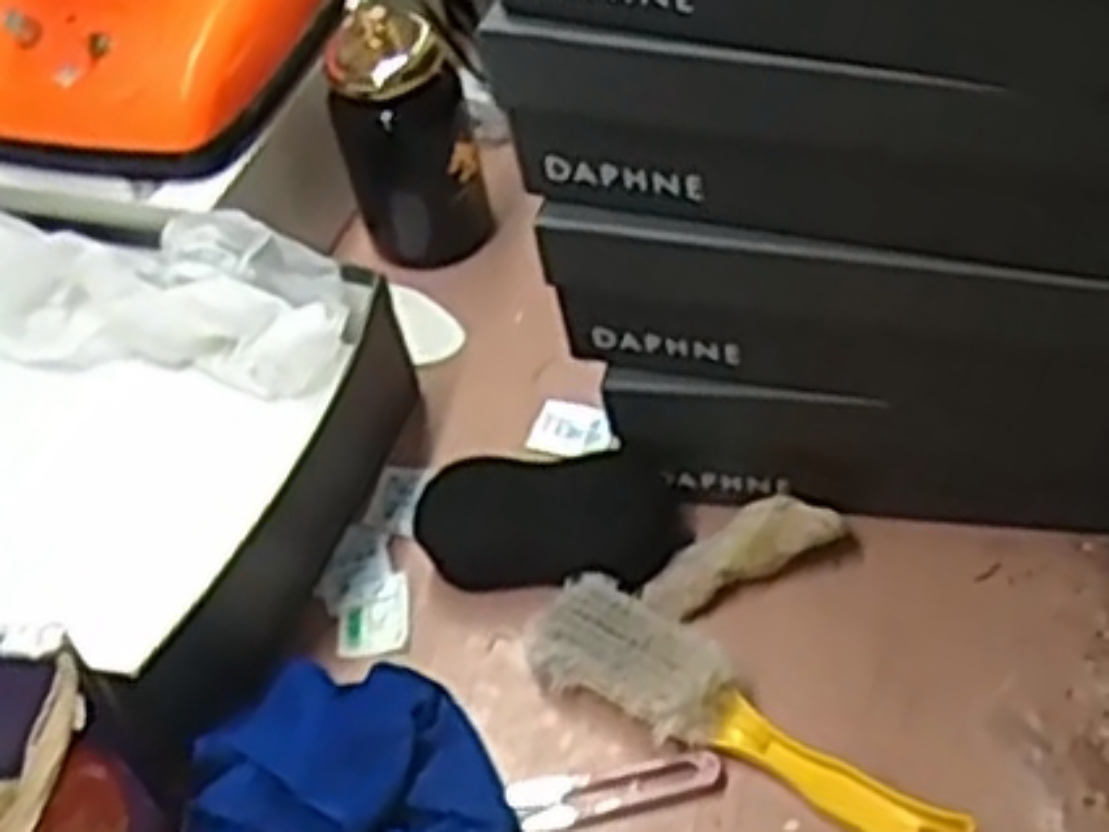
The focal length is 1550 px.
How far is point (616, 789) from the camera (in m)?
0.707
